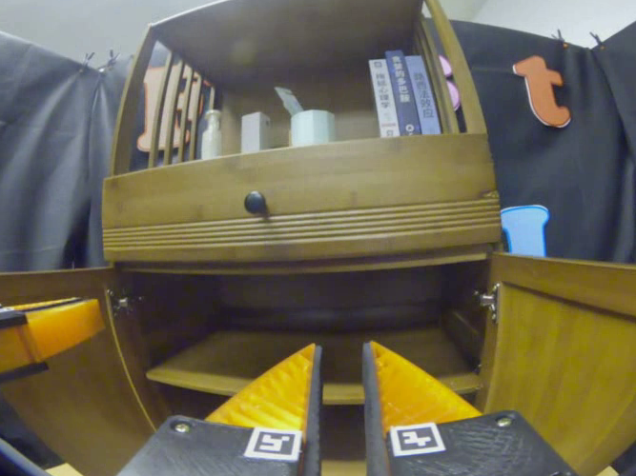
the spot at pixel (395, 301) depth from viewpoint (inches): 25.5
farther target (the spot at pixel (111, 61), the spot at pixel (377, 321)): spot at pixel (111, 61)
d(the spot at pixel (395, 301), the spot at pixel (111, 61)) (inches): 53.5
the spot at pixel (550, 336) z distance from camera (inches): 7.8
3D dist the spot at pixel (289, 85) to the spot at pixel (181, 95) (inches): 13.0
